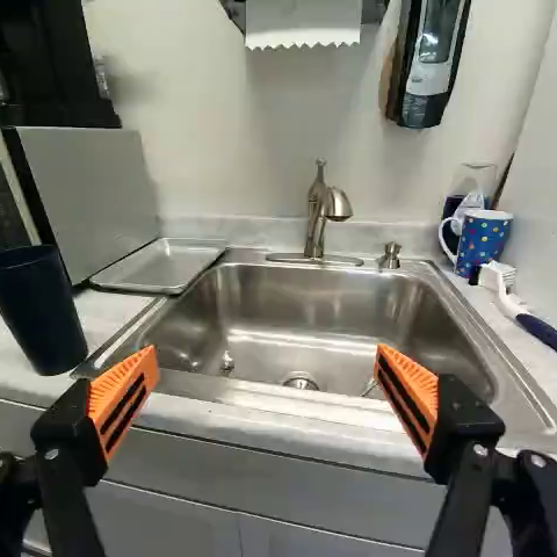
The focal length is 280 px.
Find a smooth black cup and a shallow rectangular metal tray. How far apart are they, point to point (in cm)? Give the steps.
Smooth black cup: at (24, 281), depth ≈ 32.7 cm
Shallow rectangular metal tray: at (164, 267), depth ≈ 72.8 cm
Difference in the image plane ≈ 5.5 cm
Depth difference = 72.8 − 32.7 = 40.1 cm
Total distance = √(difference in the image plane² + depth difference²) = √(5.5² + 40.1²) = 40.5 cm
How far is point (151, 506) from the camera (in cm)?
43.9
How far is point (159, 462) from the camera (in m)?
0.388
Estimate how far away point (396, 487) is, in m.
0.310
